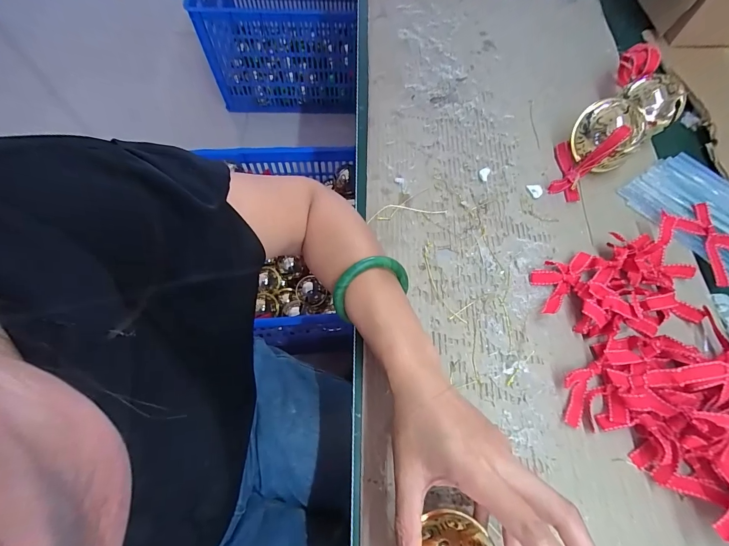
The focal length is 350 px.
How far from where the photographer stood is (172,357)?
25.2cm

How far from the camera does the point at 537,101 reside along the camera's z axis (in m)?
0.498

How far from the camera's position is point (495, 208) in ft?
1.405

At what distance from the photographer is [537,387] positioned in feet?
1.147

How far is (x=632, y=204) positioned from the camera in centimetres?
43.0

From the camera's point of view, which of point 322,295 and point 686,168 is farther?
point 322,295

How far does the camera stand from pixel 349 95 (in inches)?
54.03

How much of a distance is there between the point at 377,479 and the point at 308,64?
1420mm

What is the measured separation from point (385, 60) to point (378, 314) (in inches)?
16.09

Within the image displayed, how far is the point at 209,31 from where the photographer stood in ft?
4.078

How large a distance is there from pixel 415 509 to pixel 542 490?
8.5 centimetres

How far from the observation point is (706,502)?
308mm

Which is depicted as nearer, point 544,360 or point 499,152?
point 544,360

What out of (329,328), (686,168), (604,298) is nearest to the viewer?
(604,298)

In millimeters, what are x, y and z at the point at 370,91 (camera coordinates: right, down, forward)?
(8, -254, 486)

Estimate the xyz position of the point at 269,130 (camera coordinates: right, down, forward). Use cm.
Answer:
(-42.1, -63.5, 154.4)

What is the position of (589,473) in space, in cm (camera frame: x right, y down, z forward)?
(20.8, 18.6, 32.2)

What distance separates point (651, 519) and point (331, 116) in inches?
57.60

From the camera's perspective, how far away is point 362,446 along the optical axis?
0.331 m

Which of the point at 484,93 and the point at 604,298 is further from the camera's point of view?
the point at 484,93

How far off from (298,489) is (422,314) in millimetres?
298

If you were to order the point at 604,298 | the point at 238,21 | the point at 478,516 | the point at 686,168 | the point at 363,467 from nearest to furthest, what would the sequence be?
the point at 478,516, the point at 363,467, the point at 604,298, the point at 686,168, the point at 238,21

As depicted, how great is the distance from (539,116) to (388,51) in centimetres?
24.0
